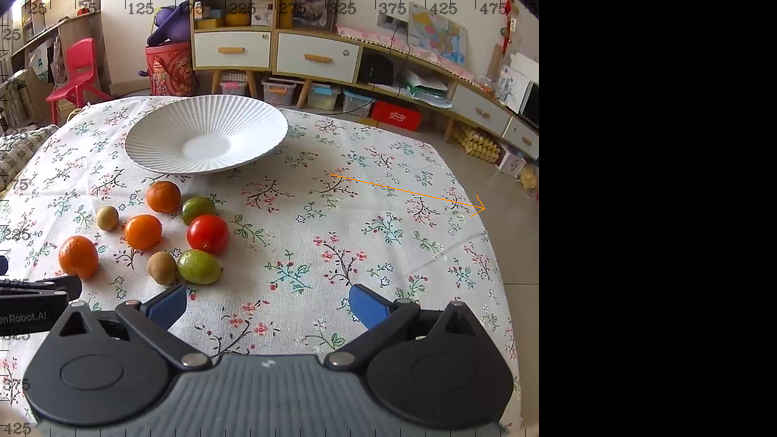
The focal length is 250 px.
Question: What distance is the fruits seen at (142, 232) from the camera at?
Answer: 20.9 cm

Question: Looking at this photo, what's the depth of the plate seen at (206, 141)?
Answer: 33.1 cm

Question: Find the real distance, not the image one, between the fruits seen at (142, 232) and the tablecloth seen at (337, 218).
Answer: 19.6 cm

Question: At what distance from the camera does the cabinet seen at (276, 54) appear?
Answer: 93.9 cm

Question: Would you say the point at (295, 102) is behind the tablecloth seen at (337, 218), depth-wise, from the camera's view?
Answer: Yes

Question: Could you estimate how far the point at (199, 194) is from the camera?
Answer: 26.7 cm

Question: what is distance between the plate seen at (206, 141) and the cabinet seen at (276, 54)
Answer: 91.4 cm

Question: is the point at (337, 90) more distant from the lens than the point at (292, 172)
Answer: Yes

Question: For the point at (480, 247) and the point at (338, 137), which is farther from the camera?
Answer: The point at (338, 137)

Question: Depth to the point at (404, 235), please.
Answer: 25.3 cm

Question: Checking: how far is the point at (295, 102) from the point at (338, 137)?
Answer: 94.7 cm

